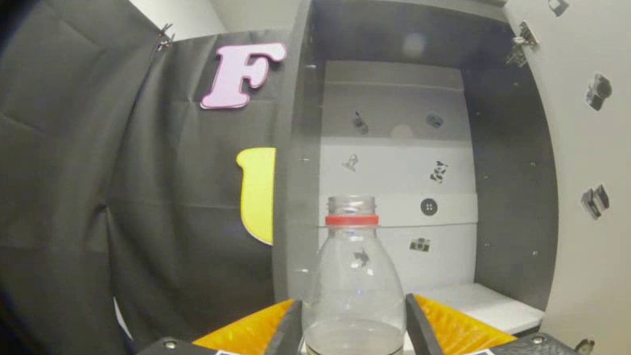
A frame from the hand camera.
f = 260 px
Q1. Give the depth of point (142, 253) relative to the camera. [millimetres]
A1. 719 millimetres.

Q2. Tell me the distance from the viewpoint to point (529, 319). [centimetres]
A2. 22.8 centimetres.

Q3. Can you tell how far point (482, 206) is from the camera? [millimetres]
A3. 482 millimetres.

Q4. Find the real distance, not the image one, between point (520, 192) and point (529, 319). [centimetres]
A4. 25.2 centimetres.

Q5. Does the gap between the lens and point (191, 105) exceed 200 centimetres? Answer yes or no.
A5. No.

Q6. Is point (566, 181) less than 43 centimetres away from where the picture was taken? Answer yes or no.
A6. Yes.

